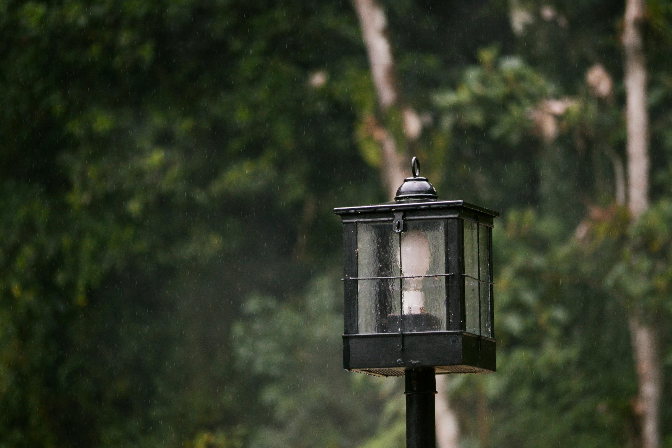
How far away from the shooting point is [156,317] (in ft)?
88.0

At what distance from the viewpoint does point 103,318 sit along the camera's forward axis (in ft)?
84.0

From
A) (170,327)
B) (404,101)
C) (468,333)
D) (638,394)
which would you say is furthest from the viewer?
(170,327)

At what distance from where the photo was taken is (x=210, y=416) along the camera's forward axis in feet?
87.3

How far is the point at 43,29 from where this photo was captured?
22975 mm

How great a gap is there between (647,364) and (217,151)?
8445 mm

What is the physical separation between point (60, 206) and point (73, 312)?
3.93 feet

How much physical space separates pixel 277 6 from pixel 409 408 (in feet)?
57.1

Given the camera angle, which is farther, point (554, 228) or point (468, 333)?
point (554, 228)

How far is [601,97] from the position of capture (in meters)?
20.4

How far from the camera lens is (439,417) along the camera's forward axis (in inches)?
834

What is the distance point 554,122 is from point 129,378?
26.9ft

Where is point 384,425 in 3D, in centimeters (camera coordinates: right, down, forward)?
(50, 207, 2274)

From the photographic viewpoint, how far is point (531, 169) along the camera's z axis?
24.2 meters

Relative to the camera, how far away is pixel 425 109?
23.5 m

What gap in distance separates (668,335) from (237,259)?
945 cm

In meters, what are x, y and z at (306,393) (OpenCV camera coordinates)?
(-0.33, 1.92, 24.92)

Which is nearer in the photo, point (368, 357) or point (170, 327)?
point (368, 357)

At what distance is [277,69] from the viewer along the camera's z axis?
77.4ft

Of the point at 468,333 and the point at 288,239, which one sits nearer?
the point at 468,333

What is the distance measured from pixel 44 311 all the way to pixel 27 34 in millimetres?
3033

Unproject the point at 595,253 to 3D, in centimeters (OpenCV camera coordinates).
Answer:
(233, 26, 1977)

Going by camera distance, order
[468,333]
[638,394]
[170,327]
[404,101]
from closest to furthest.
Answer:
1. [468,333]
2. [638,394]
3. [404,101]
4. [170,327]
